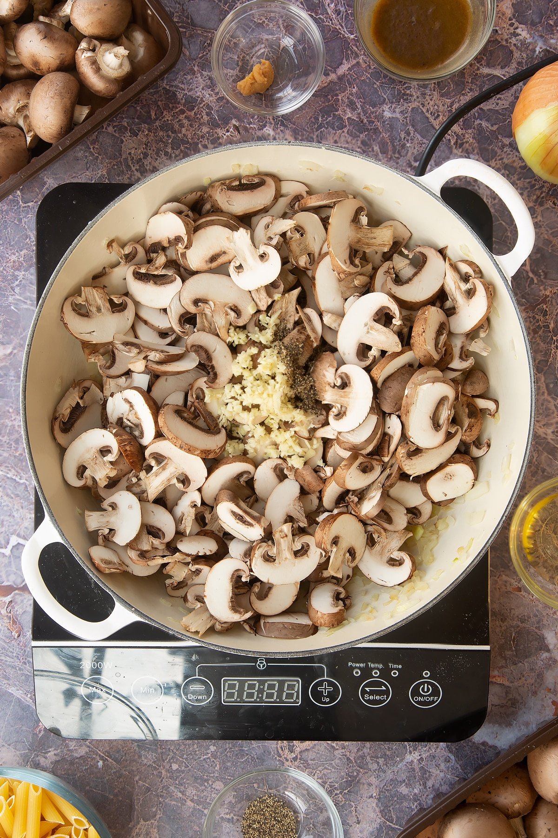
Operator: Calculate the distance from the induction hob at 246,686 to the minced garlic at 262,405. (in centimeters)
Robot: 19.9 cm or so.
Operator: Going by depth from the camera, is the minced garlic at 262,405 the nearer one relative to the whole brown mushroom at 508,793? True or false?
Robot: true
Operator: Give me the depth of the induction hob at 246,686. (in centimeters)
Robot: The induction hob at 246,686 sits about 52.4 cm away.
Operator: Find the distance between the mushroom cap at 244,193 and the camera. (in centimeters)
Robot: Depth: 47.3 cm.
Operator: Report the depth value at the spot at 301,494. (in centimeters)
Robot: Approximately 49.0 cm.
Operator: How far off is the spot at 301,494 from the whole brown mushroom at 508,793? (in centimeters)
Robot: The distance is about 24.6 cm.
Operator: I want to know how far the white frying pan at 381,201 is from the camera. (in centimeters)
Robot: The camera is 48.0 cm from the white frying pan at 381,201.
